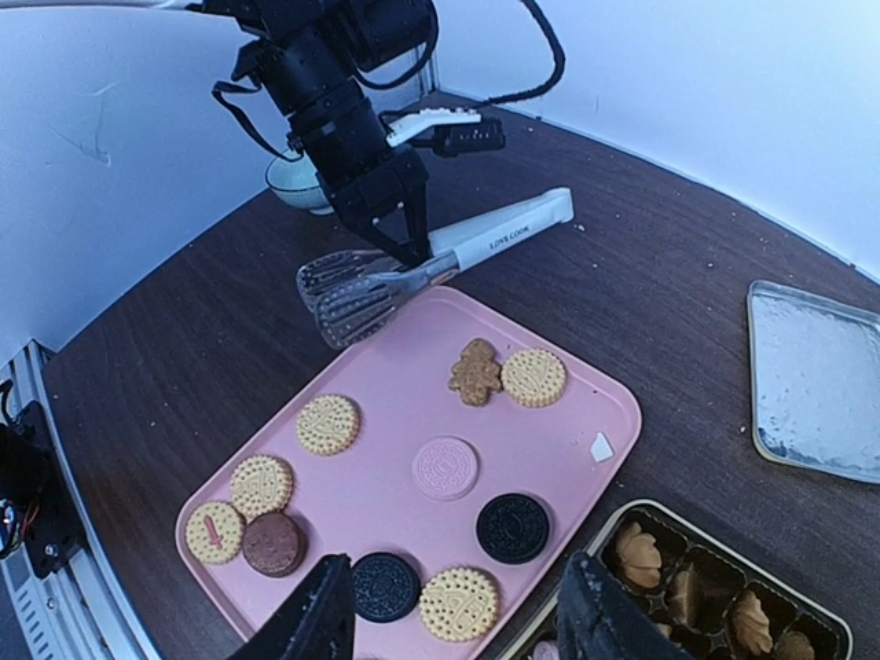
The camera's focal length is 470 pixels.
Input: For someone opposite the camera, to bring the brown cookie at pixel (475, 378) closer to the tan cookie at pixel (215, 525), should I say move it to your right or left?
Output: right
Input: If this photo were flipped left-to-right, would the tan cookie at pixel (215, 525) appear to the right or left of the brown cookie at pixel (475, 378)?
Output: right
